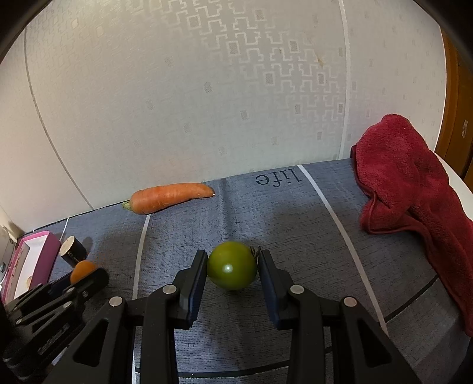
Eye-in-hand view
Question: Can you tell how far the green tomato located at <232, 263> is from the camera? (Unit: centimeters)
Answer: Approx. 10.4 cm

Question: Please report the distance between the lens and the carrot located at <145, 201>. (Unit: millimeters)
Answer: Approx. 186 mm

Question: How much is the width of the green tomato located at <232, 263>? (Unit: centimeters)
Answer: Approx. 3.2 cm

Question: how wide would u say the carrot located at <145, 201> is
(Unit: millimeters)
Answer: Approx. 23 mm

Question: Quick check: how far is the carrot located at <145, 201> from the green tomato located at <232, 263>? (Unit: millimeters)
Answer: Approx. 133 mm

